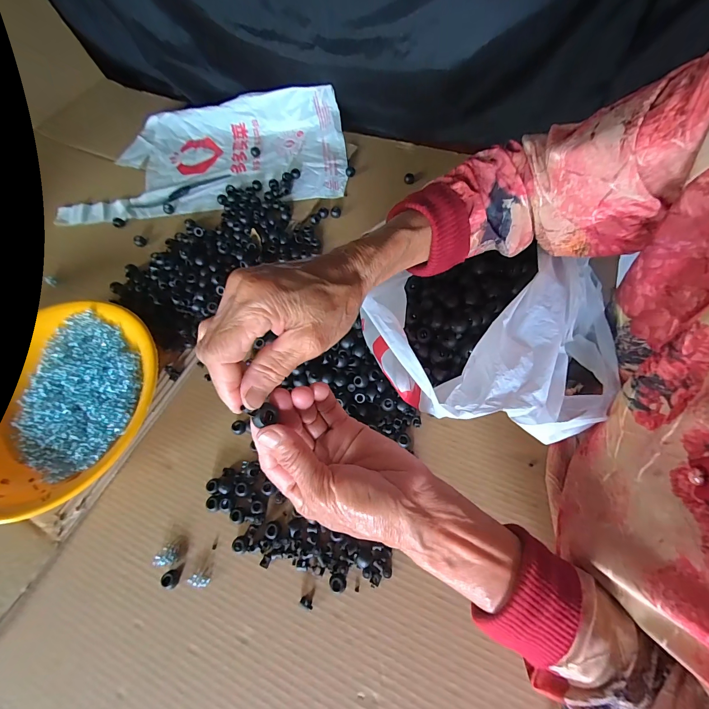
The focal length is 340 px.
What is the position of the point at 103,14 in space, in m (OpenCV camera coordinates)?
(-0.462, -0.625, 0.625)

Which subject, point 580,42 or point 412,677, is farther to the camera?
point 580,42

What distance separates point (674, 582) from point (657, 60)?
0.52 meters

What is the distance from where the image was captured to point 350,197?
0.54m

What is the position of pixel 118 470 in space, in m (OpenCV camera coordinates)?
(-0.257, 0.127, 0.371)

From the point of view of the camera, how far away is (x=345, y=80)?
54.4 centimetres

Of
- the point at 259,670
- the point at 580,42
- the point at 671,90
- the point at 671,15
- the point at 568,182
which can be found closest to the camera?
the point at 671,90

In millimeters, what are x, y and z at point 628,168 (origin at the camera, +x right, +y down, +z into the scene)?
(171, -116, 212)

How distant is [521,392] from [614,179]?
153mm

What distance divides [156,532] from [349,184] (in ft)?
1.76

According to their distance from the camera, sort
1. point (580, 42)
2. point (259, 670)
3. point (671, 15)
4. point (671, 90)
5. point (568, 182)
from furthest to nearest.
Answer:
point (580, 42) > point (671, 15) > point (259, 670) > point (568, 182) > point (671, 90)

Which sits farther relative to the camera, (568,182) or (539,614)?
(568,182)

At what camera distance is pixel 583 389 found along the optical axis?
1.113ft

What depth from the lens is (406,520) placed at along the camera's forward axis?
200 millimetres

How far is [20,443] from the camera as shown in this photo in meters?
0.38

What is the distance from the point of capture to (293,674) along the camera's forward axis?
0.29 meters

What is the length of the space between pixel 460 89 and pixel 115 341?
1.913 ft

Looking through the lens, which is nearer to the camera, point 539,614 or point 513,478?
point 539,614

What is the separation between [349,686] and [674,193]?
43.5 centimetres

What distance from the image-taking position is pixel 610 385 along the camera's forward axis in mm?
293

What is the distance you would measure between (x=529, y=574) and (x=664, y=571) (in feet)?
0.23

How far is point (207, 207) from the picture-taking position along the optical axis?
21.31 inches

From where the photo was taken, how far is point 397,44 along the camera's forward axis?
0.47 metres
